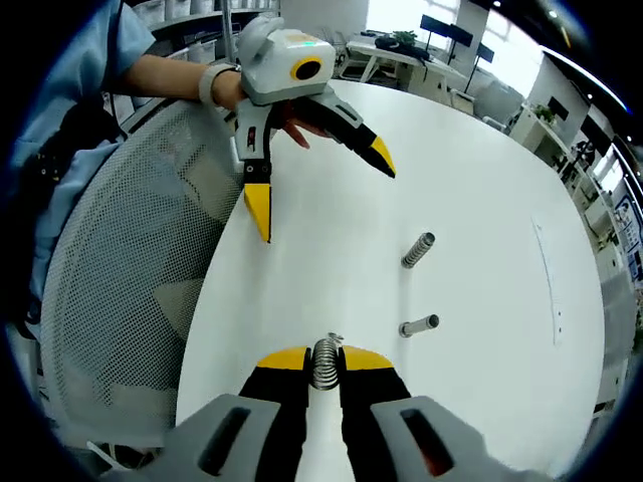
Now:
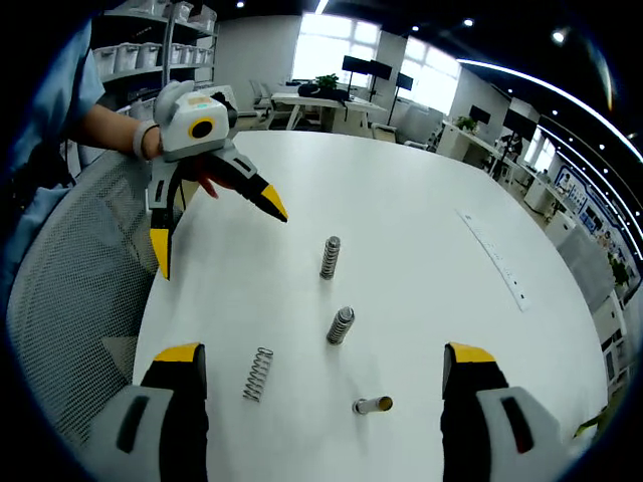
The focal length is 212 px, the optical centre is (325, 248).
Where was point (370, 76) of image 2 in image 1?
[449, 40]
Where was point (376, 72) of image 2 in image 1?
[456, 37]
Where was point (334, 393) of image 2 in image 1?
hidden
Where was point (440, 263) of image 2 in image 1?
[507, 271]
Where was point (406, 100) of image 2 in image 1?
[486, 72]
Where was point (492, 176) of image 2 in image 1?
[561, 177]
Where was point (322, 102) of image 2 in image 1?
[400, 58]
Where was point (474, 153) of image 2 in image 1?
[548, 147]
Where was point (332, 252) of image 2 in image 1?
[423, 248]
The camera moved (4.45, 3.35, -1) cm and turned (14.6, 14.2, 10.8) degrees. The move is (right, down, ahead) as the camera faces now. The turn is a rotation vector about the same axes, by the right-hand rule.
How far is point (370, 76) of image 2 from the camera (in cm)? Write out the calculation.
Same point in image 1: (449, 40)
Lens distortion: too large to triangulate
Depth ≈ 318.3 cm
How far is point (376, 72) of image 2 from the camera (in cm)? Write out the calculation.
Same point in image 1: (456, 37)
Lens distortion: too large to triangulate
Depth ≈ 299.6 cm
